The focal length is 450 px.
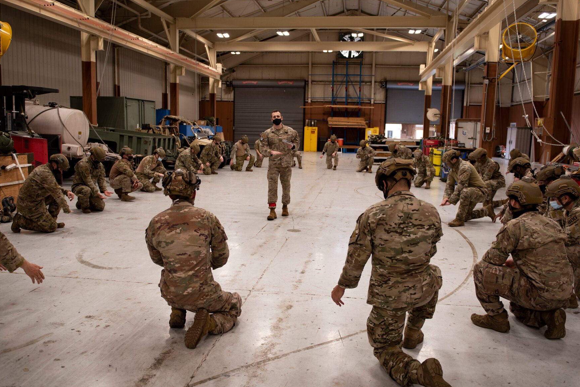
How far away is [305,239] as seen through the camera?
20.9 feet

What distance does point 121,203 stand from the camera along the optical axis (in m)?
9.08

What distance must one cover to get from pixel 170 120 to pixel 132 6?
5701mm

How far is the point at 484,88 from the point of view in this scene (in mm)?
12822

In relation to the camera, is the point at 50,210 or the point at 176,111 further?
the point at 176,111

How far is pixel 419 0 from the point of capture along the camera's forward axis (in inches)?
837

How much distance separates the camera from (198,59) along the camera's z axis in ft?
88.8

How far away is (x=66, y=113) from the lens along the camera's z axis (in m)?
11.2

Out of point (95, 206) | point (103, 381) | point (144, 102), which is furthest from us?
point (144, 102)

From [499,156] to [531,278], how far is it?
25722 mm

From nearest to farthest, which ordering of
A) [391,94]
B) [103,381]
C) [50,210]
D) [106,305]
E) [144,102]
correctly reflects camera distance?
[103,381], [106,305], [50,210], [144,102], [391,94]

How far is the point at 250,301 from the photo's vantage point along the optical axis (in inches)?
160

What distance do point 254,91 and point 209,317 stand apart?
28587 mm

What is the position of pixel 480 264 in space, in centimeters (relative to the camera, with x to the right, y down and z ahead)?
(154, 58, 365)

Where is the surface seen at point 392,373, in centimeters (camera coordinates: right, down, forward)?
(64, 112, 278)

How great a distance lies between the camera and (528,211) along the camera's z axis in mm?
3440

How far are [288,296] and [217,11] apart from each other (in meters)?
20.2

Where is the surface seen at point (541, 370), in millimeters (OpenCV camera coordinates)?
(1680, 1182, 3016)

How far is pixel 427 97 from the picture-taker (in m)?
25.2

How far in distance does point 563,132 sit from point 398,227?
23.0 feet

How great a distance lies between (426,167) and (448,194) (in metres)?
4.72

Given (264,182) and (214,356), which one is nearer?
(214,356)

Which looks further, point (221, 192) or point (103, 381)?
point (221, 192)
